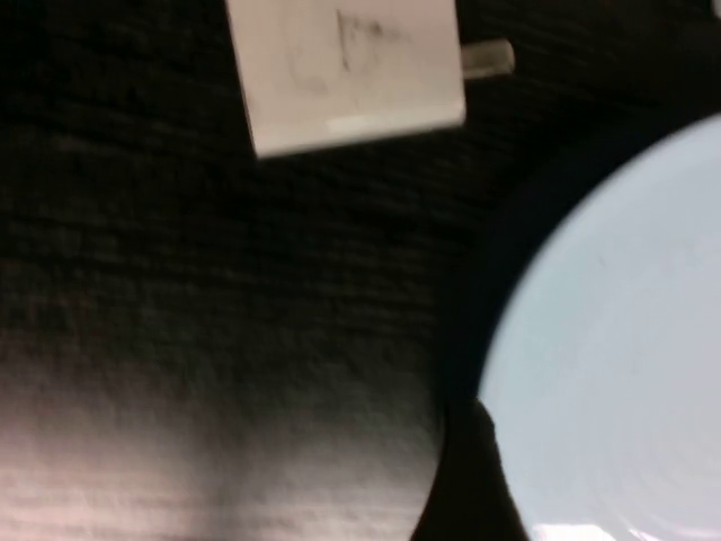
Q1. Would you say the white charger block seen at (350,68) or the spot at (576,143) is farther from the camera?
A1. spot at (576,143)

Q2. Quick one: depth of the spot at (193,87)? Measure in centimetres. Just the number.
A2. 18.0

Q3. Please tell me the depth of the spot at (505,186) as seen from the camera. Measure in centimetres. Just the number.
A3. 20.3

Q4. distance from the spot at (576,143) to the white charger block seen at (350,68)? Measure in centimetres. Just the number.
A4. 8.1

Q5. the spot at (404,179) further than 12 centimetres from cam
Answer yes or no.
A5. yes

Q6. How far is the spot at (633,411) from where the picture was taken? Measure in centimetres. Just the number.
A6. 22.1

